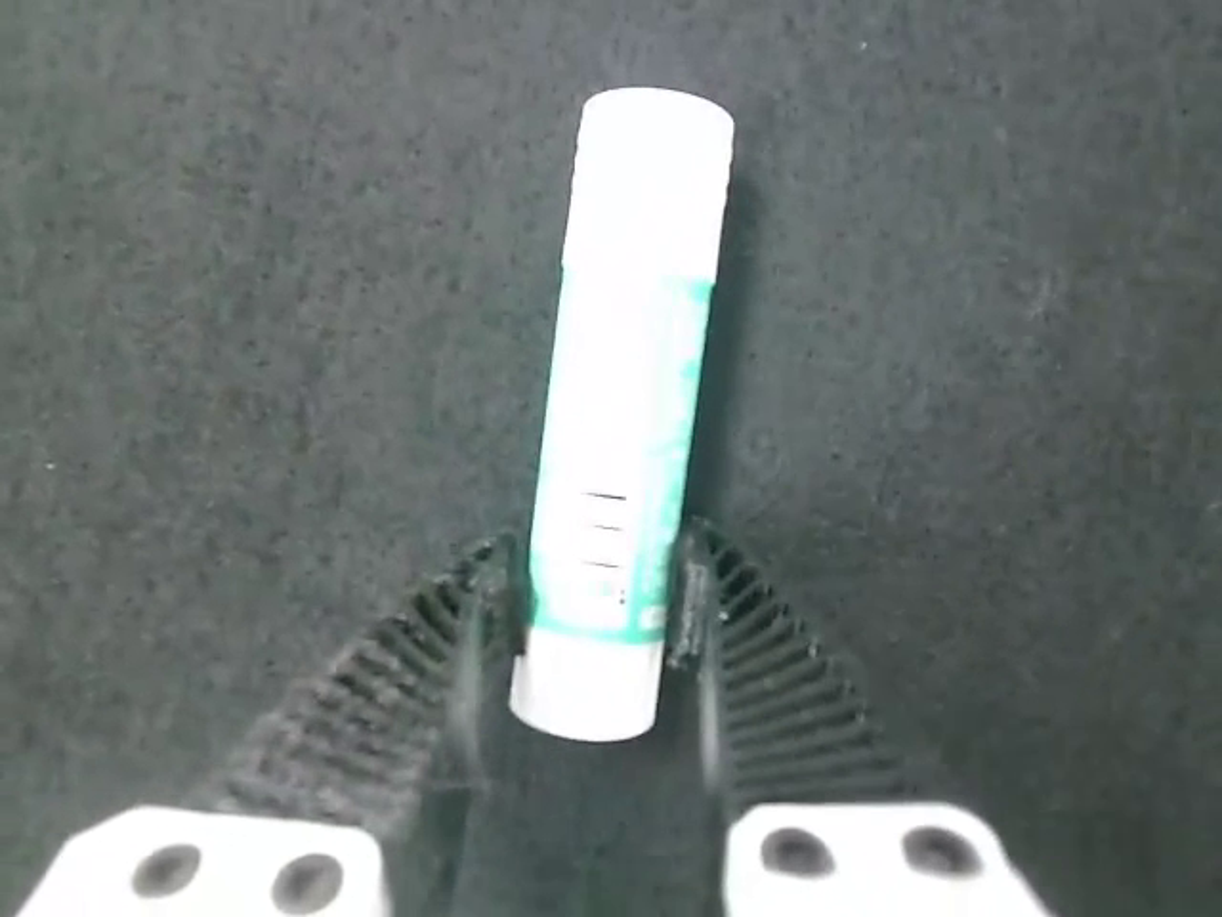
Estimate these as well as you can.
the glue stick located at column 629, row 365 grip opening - 2.3 cm
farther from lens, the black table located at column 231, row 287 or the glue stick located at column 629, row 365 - the black table
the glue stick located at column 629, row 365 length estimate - 9.9 cm
